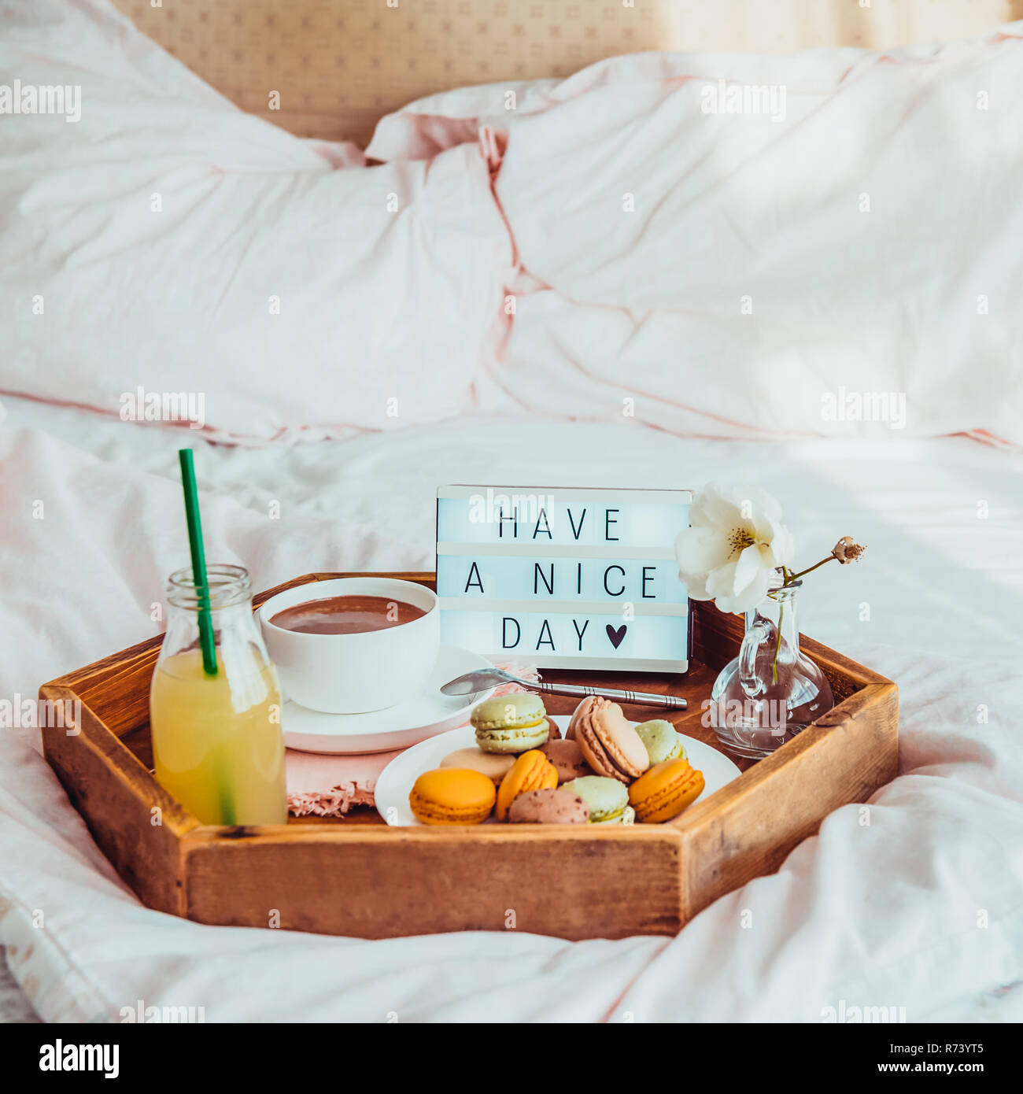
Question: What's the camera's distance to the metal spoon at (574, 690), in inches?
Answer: I'd say 41.3 in.

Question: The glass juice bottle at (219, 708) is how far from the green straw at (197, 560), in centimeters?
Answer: 7.9 cm or so.

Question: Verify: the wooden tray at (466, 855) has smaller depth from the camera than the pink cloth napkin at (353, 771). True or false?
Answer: true

